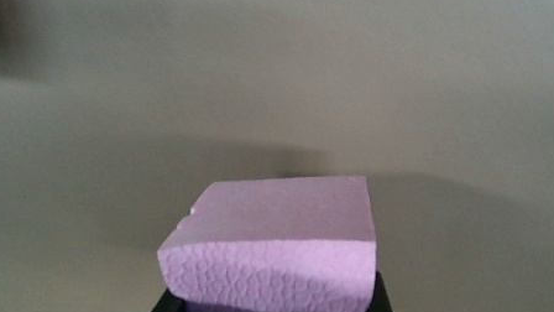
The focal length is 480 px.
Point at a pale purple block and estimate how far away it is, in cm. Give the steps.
Pixel: (271, 259)
Endpoints: (184, 298), (370, 298)
Apparent span = 370 - 184 = 186 px
Real span ≈ 5.0 cm
Depth = focal length · real span / apparent span = 480 · 5.0 / 186 = 12.9 cm
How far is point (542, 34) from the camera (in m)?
0.20
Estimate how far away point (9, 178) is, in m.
0.26
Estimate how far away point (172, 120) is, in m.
0.23
